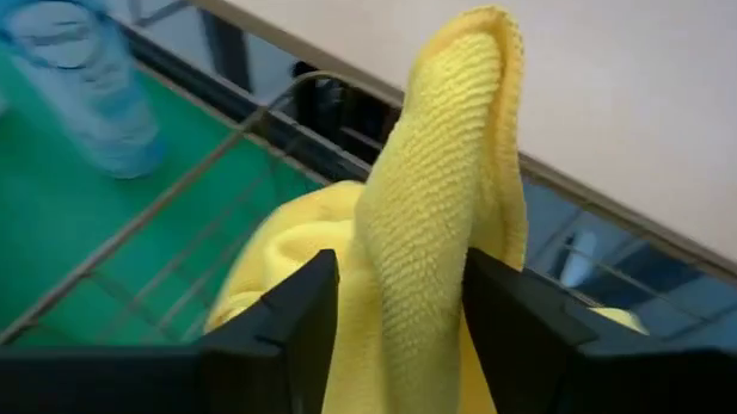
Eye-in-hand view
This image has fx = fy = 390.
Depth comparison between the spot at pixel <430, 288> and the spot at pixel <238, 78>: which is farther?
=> The spot at pixel <238, 78>.
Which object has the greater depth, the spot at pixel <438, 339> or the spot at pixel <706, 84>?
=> The spot at pixel <706, 84>.
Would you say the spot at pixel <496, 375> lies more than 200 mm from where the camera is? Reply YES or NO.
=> NO.
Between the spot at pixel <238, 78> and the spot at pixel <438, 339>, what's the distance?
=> 399 mm.
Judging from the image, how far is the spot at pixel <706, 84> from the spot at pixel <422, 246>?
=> 608 mm.
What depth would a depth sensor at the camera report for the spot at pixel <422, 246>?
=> 96 mm.
